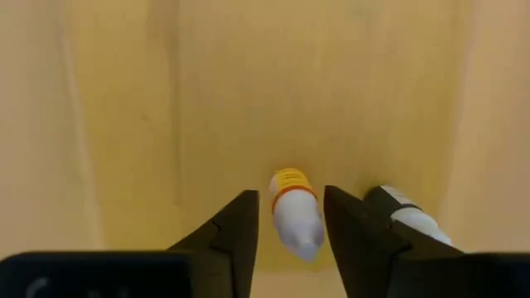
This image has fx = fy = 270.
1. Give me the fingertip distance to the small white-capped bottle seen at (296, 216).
0.019 metres.
